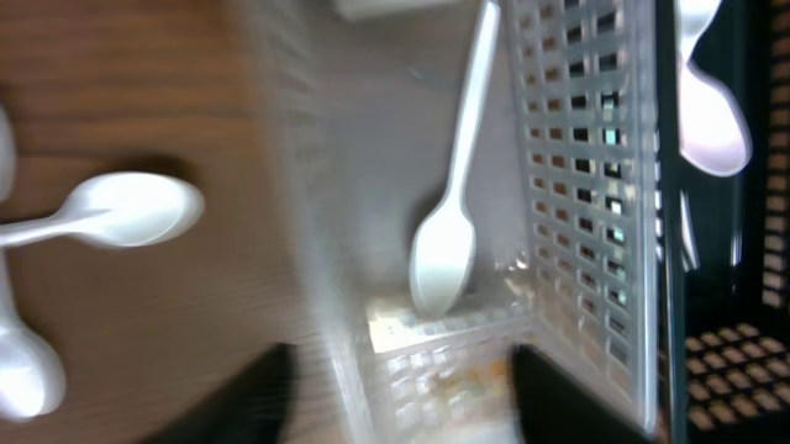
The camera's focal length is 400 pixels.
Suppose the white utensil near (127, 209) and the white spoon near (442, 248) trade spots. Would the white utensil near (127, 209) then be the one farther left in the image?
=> no
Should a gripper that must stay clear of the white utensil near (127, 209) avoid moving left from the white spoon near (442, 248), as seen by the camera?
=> yes
